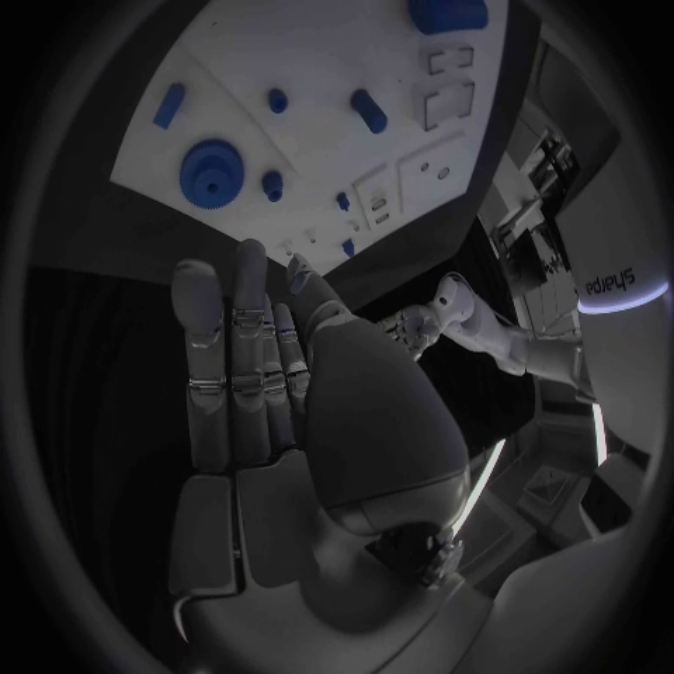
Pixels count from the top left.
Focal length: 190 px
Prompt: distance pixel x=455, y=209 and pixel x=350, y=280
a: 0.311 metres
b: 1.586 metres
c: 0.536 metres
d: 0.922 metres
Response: a

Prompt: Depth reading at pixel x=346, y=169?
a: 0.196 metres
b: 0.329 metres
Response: a

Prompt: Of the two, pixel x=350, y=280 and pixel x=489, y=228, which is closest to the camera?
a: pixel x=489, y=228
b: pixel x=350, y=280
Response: b

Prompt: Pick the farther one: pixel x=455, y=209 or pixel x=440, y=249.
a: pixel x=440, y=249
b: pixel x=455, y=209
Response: a

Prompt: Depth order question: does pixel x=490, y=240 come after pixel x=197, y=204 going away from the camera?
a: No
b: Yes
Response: b

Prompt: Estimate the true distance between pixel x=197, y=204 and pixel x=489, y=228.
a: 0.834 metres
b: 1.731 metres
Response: b

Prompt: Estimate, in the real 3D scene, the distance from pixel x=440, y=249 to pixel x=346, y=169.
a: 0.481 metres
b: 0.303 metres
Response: a

